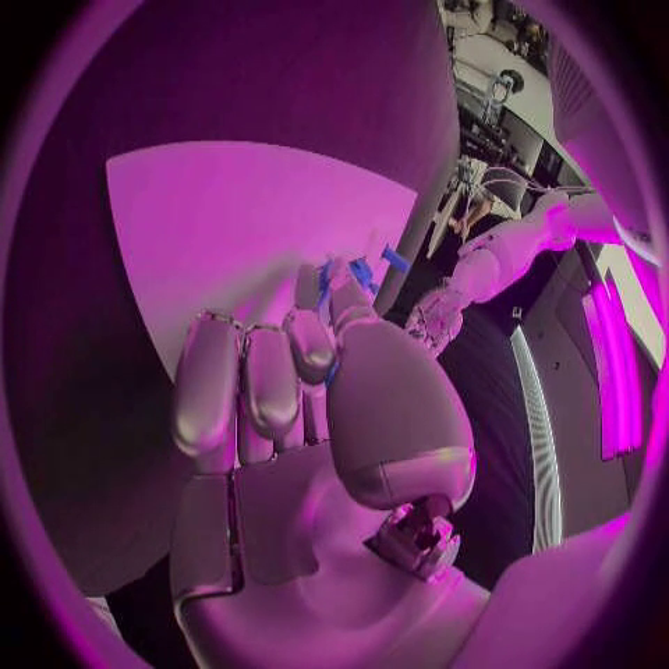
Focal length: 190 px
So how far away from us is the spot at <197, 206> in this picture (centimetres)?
6.4
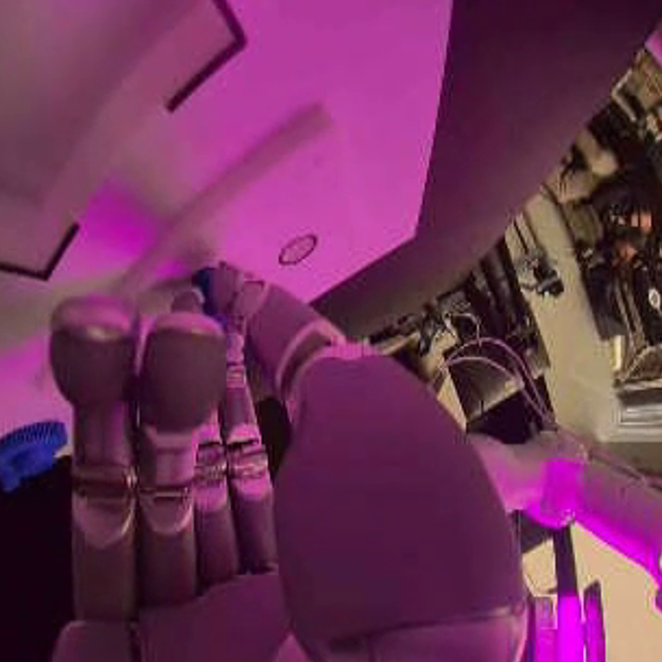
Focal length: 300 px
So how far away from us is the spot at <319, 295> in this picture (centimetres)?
25.0
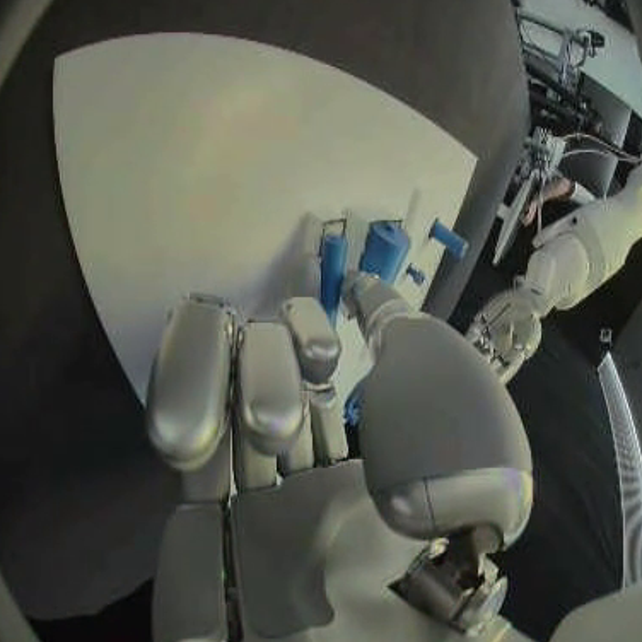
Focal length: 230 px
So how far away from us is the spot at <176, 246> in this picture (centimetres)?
9.0
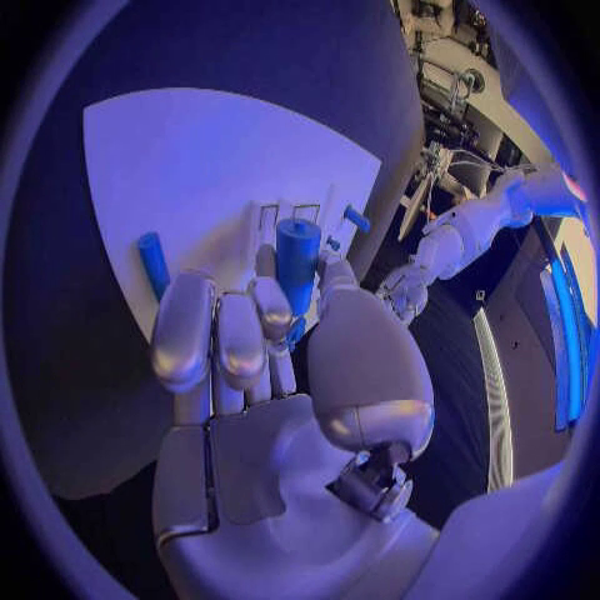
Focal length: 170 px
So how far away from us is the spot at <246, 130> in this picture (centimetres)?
9.4
